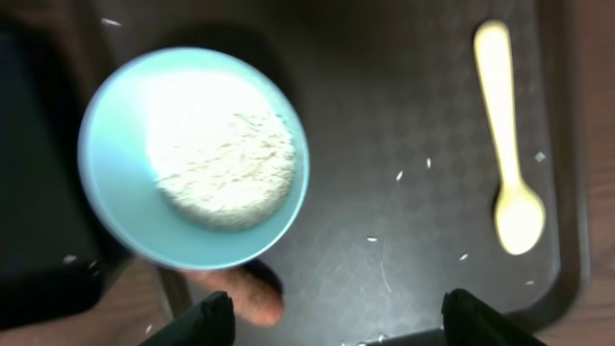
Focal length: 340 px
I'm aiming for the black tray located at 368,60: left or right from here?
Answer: right
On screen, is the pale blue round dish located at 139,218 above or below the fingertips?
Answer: above
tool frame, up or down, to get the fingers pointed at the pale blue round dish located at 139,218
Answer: down
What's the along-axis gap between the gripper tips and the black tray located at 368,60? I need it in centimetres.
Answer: 16.1 cm
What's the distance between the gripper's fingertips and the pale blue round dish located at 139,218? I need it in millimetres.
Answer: 156 mm
